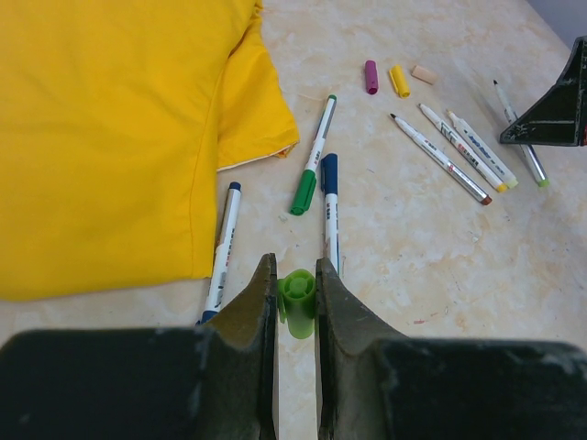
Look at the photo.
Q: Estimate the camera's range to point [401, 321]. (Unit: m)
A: 0.278
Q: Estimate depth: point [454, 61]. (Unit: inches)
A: 18.5
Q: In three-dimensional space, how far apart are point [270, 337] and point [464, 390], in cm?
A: 5.6
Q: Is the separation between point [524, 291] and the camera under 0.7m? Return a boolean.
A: True
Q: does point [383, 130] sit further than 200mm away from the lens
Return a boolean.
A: True
